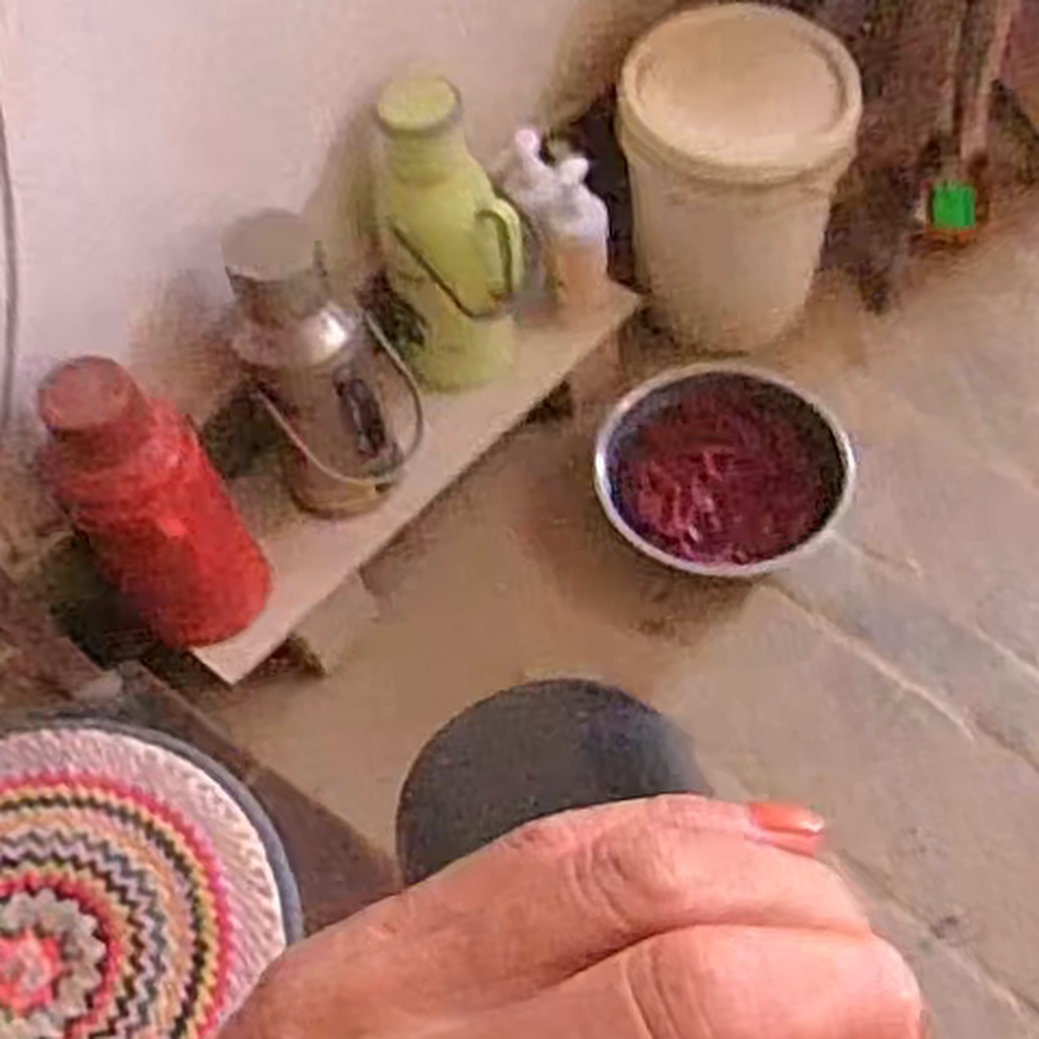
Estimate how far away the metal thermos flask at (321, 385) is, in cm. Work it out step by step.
Endpoints: (256, 213), (379, 504)
Physical span ~ 37.7 cm
Span in the image = sqrt((379 - 256)**2 + (504 - 213)**2) = 316 px
Focal length ~ 1220 px
Distance = focal length * physical span / span in the image = 1220 * 37.7 / 316 = 145.6 cm
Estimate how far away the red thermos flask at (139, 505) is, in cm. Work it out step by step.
Endpoints: (64, 362), (230, 640)
Physical span ~ 37.1 cm
Span in the image = sqrt((230 - 64)**2 + (640 - 362)**2) = 324 px
Distance = focal length * physical span / span in the image = 1220 * 37.1 / 324 = 139.7 cm
